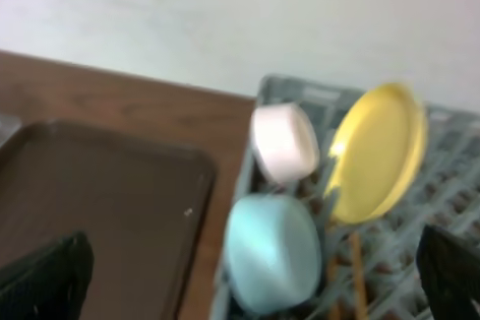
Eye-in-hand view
The cup at (273, 248), relative to the gripper: left side or right side?
Answer:
right
Along the approach direction, how far is the cup at (273, 248) past the fingertips in centimeters?
Answer:
14.9 cm
